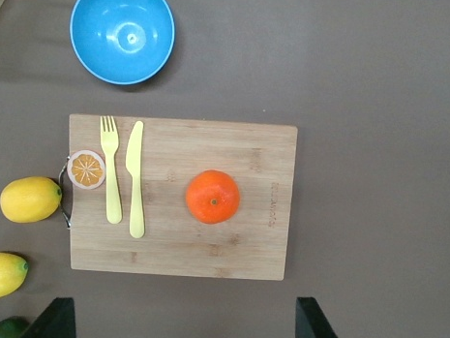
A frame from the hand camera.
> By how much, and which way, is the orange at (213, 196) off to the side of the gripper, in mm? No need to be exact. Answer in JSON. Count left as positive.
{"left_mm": -14}
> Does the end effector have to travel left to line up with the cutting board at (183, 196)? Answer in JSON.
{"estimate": true}
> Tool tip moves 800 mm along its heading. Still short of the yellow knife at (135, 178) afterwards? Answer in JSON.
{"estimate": false}
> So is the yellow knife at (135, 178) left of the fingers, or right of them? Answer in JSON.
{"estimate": "left"}
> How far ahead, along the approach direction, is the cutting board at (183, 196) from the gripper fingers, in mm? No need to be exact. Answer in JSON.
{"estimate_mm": 391}
